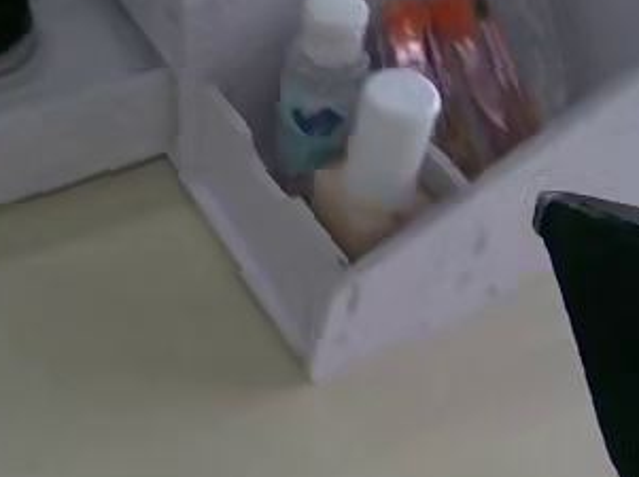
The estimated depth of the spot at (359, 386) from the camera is 13.6 inches.
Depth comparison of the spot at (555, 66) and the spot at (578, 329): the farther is the spot at (555, 66).
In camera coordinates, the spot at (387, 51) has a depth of 14.8 inches.
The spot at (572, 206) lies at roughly 4.1 inches from the camera.
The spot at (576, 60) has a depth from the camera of 15.4 inches.
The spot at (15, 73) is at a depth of 16.1 inches.
